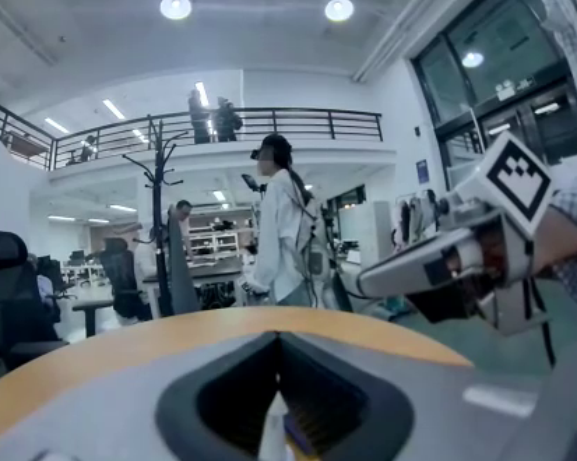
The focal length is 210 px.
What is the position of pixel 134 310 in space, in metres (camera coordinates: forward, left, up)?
(1.527, 1.357, -0.732)

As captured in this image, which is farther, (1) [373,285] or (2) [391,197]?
(2) [391,197]

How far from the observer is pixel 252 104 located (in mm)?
3704

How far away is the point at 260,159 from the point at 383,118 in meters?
4.210

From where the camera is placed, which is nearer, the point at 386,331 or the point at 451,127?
the point at 386,331

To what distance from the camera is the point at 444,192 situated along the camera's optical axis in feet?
10.673

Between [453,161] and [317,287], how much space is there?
387.7 cm

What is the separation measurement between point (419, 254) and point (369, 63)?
5046 millimetres

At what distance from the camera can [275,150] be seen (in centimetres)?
118.9

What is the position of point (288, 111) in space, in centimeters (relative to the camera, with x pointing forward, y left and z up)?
(373.0, -3.2, 230.3)

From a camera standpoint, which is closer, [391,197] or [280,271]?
[280,271]

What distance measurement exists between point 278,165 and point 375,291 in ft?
3.689

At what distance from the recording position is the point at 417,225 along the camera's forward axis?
3395 mm

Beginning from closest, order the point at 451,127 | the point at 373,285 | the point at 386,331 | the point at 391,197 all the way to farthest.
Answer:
the point at 373,285 → the point at 386,331 → the point at 451,127 → the point at 391,197

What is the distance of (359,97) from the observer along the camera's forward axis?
4163 mm

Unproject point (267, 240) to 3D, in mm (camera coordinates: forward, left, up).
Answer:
(1044, 104, -53)

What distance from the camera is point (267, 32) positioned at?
2986 mm

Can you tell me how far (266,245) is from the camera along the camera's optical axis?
1046 mm

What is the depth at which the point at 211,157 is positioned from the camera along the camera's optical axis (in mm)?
3223

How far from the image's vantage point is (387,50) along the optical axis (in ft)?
10.092

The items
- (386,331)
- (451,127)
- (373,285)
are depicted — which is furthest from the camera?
(451,127)

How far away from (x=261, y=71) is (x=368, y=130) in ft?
8.424
